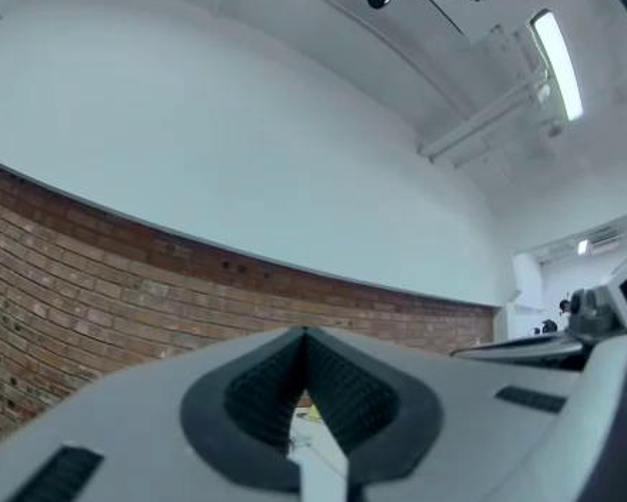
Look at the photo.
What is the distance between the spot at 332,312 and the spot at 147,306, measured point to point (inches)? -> 33.7 in.
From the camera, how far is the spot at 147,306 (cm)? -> 71.5 cm.
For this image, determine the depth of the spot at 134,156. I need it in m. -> 0.645 m.
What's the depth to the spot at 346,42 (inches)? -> 47.3 in.
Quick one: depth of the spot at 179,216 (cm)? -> 71.5 cm.
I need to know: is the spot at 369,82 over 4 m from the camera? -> Nope.
